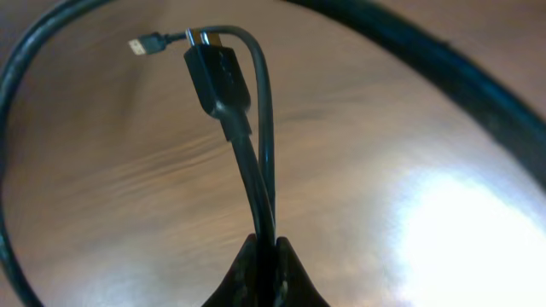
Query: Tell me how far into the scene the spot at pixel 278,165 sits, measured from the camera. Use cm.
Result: Approximately 31.9 centimeters.
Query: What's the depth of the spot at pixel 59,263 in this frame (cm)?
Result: Around 37.7 centimeters.
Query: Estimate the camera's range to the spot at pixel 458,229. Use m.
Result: The depth is 0.301 meters.
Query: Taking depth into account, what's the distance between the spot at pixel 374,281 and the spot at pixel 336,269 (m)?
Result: ~0.046 meters
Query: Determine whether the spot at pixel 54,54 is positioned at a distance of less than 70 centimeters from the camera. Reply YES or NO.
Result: YES
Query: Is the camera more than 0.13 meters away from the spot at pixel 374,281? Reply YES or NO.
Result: YES
